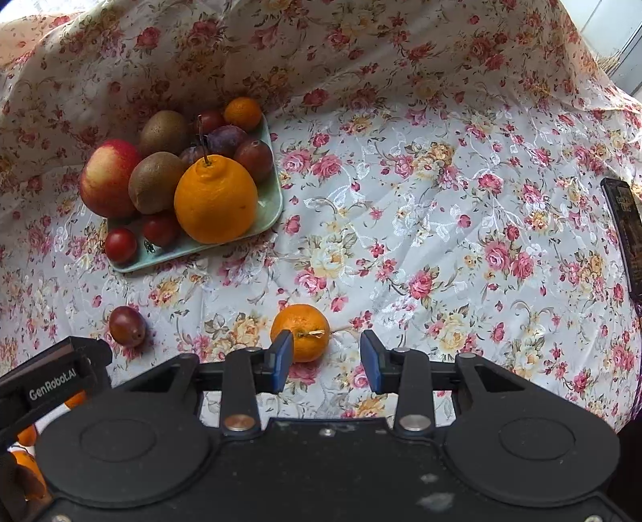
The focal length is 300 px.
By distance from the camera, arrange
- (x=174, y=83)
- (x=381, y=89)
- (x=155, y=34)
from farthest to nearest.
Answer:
1. (x=381, y=89)
2. (x=174, y=83)
3. (x=155, y=34)

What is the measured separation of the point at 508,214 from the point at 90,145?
0.45 m

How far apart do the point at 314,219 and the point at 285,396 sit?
0.477 ft

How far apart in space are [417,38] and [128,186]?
28.9cm

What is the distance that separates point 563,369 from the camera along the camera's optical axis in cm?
20.9

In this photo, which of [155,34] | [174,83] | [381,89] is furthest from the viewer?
[381,89]

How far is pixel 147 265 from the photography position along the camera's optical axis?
0.755ft

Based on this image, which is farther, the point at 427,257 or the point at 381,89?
the point at 381,89

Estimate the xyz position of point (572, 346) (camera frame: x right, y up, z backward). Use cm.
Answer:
(23.9, -8.2, -21.4)

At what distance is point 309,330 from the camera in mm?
195

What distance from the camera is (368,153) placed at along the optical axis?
0.27 m

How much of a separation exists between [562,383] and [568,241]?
147 mm

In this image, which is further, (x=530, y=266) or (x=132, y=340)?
(x=530, y=266)

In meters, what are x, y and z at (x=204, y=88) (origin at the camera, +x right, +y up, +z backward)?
(-0.121, 0.169, -0.236)

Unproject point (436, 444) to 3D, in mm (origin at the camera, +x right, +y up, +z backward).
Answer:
(22, -37, -49)

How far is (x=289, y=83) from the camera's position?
0.26m

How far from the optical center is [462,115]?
0.938ft

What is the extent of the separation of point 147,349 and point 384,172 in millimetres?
267

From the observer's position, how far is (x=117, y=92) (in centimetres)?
20.0

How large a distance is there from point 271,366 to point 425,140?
0.876 feet

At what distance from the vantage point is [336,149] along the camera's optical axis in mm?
269

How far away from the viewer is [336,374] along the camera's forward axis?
216 mm
